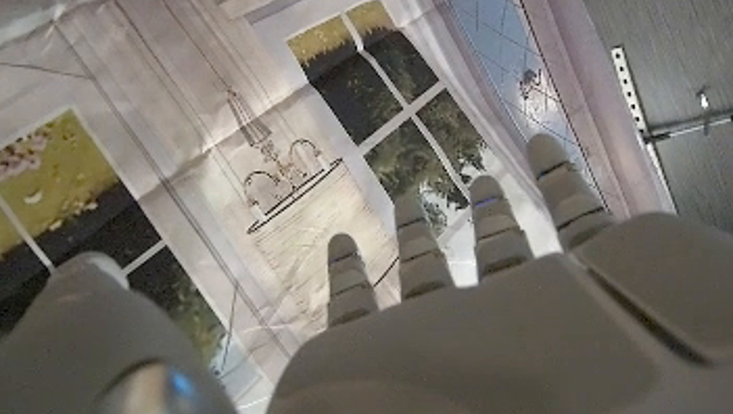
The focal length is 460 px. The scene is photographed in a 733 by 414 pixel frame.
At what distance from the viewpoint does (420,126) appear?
0.515 metres

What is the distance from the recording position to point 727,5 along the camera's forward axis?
1367 mm

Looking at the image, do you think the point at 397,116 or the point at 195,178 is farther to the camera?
the point at 397,116

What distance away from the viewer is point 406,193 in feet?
1.589

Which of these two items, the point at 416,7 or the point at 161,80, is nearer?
the point at 161,80

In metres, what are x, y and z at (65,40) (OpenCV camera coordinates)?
(-0.247, -0.126, 0.374)

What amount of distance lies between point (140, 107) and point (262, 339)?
207 mm

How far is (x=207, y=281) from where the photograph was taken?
0.385 m

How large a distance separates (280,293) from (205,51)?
21.2 cm

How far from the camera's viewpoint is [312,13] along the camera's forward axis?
0.481 metres

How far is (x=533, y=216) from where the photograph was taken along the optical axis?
1.856 feet

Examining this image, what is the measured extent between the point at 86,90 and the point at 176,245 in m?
0.138

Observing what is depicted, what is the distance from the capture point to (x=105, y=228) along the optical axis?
369mm

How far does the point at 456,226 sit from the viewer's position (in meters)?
0.507

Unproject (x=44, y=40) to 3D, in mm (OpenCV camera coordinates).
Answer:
(-260, -124, 368)

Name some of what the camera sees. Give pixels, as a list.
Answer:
- printed window backdrop (126,208)

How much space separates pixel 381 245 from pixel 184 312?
0.186 m

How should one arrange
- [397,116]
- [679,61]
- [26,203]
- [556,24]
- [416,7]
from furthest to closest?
[679,61]
[556,24]
[416,7]
[397,116]
[26,203]
